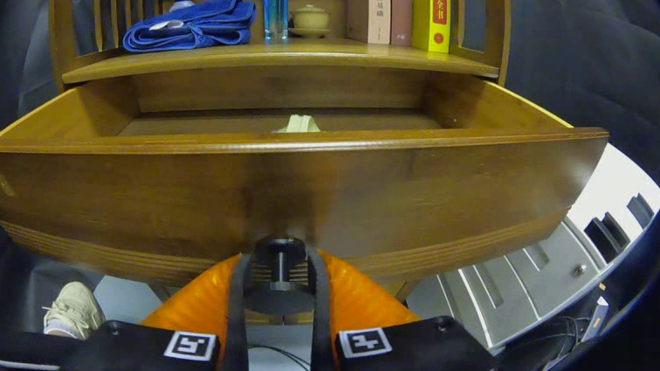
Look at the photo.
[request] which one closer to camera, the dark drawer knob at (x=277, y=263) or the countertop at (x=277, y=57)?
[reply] the dark drawer knob
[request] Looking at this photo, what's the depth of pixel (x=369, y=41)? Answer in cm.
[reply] 43.0cm
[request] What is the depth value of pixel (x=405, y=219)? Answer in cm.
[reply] 15.3cm
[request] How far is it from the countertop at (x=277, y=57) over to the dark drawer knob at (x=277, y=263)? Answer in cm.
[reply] 22.8cm
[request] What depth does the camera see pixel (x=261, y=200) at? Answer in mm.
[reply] 127mm
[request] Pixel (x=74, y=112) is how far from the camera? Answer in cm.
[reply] 22.7cm
